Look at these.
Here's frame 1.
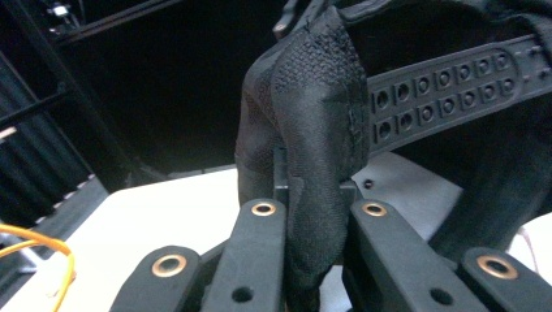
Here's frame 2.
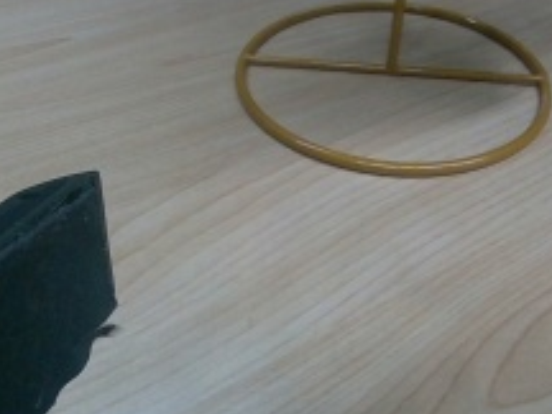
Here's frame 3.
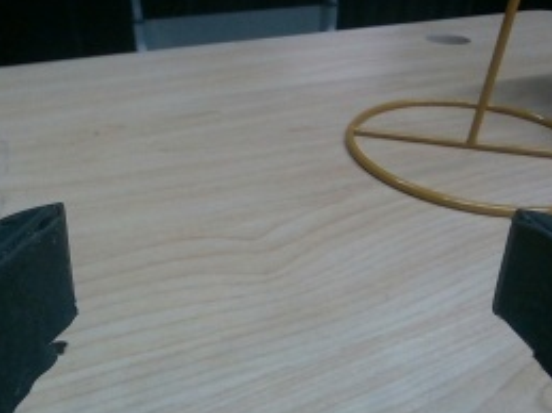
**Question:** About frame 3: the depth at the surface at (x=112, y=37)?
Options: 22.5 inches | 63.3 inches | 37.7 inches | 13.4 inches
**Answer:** 63.3 inches

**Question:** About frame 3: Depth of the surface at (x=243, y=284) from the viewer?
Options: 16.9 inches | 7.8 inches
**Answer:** 7.8 inches

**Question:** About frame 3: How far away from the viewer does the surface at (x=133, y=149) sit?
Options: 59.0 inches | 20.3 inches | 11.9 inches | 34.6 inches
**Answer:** 11.9 inches

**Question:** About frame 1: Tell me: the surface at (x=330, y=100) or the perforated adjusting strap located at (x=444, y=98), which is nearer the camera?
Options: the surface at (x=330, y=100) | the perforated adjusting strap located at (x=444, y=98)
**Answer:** the surface at (x=330, y=100)

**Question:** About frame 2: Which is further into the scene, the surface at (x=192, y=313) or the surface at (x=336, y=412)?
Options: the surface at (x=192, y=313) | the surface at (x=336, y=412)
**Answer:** the surface at (x=192, y=313)

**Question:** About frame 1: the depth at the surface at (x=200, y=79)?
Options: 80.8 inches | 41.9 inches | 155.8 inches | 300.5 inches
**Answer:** 41.9 inches

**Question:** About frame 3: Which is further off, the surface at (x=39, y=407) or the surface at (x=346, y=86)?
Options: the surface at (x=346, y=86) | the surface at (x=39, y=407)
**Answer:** the surface at (x=346, y=86)

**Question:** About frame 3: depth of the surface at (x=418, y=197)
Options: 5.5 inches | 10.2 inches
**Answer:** 10.2 inches

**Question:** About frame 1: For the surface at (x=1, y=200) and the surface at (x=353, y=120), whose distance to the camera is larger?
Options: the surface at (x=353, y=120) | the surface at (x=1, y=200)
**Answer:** the surface at (x=1, y=200)

